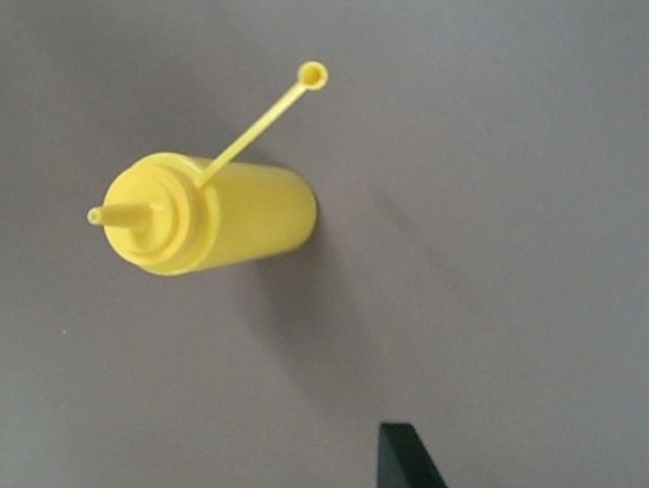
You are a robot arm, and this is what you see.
**Would the hand remain short of the yellow squeeze bottle following a 200 mm forward move along its axis?**
No

**Could you work out how far sideways the hand needs to shift to line up with the yellow squeeze bottle? Roughly is fine.**
Something like 7 mm left.

**Check the wrist cam and decide if the hand goes up or down to aim at the yellow squeeze bottle.**
Go up to aim at the yellow squeeze bottle.

